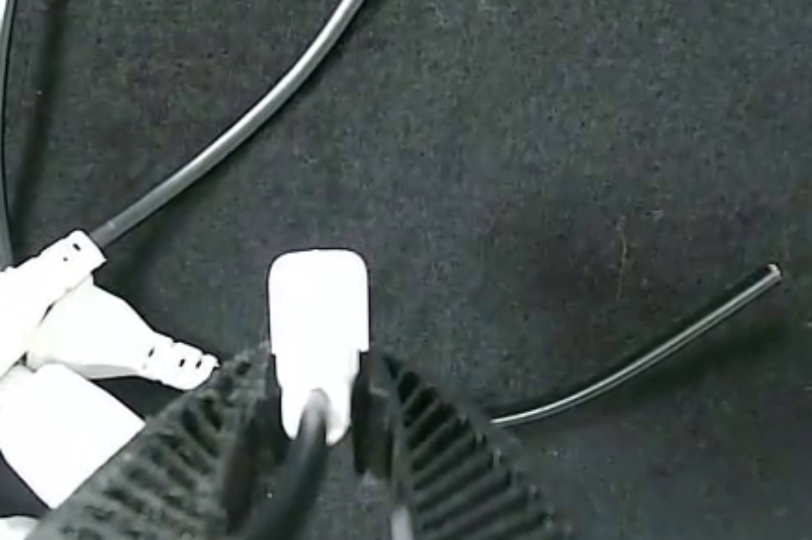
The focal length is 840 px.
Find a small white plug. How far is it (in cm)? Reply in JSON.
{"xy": [92, 334], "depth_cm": 18.5}
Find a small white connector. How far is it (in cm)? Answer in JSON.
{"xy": [315, 287], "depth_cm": 13.3}
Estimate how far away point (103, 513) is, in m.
0.095
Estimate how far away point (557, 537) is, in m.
0.092
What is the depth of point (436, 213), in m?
0.189
